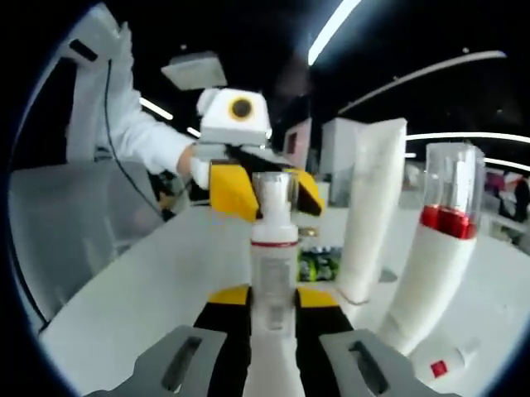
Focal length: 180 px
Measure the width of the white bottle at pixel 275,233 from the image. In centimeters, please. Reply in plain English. The true width of the white bottle at pixel 275,233 is 2.5 centimeters.
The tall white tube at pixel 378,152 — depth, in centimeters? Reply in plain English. Seen from the camera, the tall white tube at pixel 378,152 lies at a depth of 11.5 centimeters.
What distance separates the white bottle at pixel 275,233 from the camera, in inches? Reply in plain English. From where the picture was taken, the white bottle at pixel 275,233 is about 3.5 inches away.
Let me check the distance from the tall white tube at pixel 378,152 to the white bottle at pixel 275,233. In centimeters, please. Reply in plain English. The straight-line distance between the tall white tube at pixel 378,152 and the white bottle at pixel 275,233 is 10.0 centimeters.
